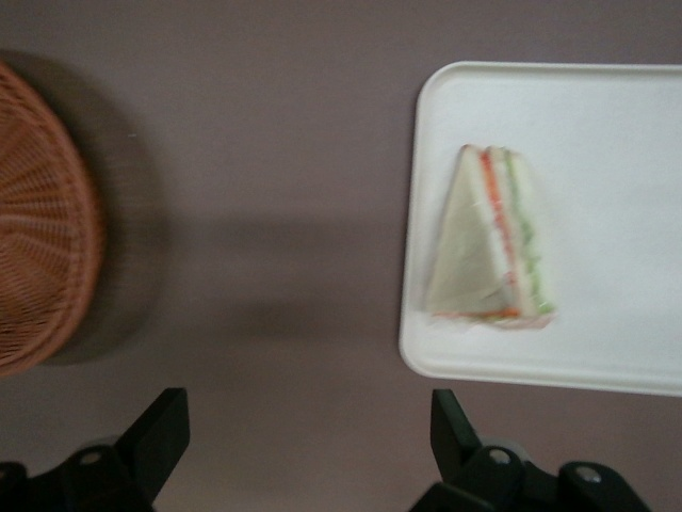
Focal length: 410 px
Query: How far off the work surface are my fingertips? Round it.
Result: 8 in
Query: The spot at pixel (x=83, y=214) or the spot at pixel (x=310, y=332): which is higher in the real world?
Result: The spot at pixel (x=83, y=214)
